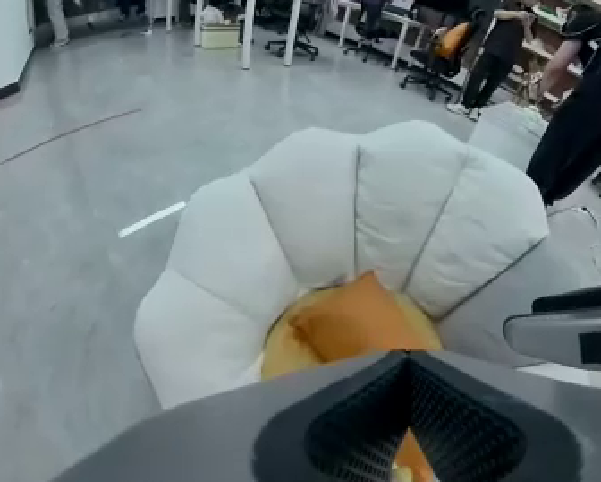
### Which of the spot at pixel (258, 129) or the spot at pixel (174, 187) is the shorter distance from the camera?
The spot at pixel (174, 187)

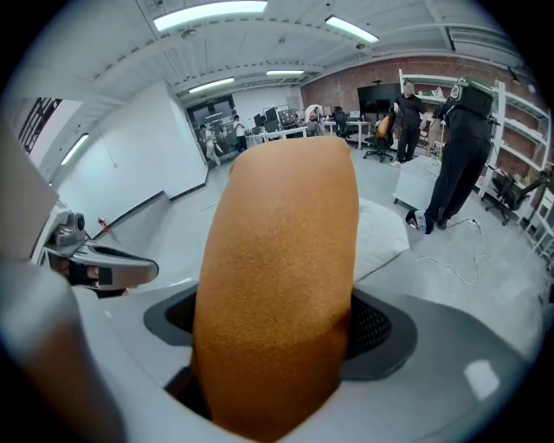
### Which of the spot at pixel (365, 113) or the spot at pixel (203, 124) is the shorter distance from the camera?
The spot at pixel (365, 113)

